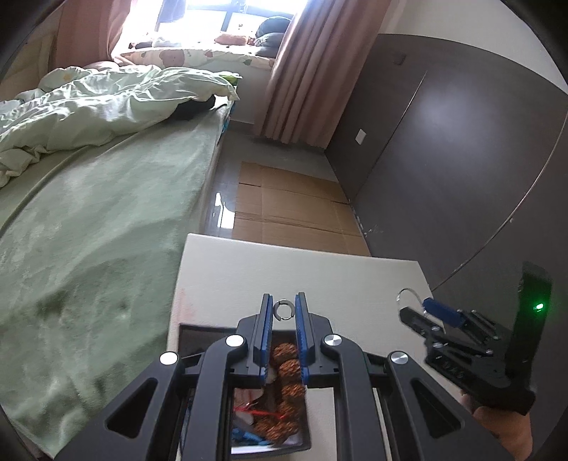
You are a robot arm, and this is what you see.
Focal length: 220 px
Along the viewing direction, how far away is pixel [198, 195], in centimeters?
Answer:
39.9cm.
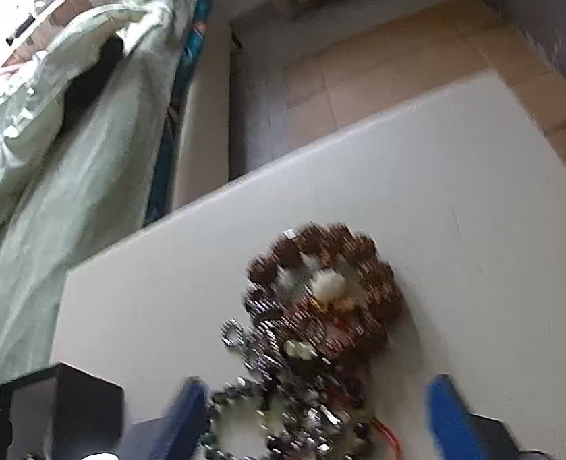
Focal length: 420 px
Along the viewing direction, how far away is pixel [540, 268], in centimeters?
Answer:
17.4cm.
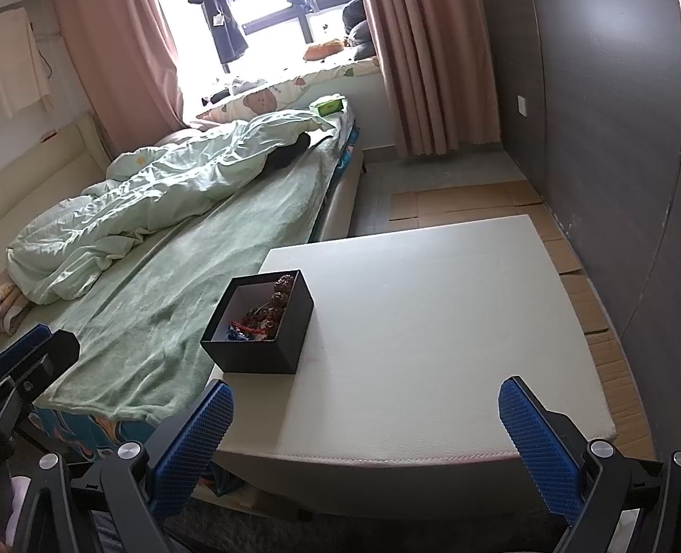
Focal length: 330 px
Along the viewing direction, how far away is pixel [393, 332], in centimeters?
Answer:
37.2cm.
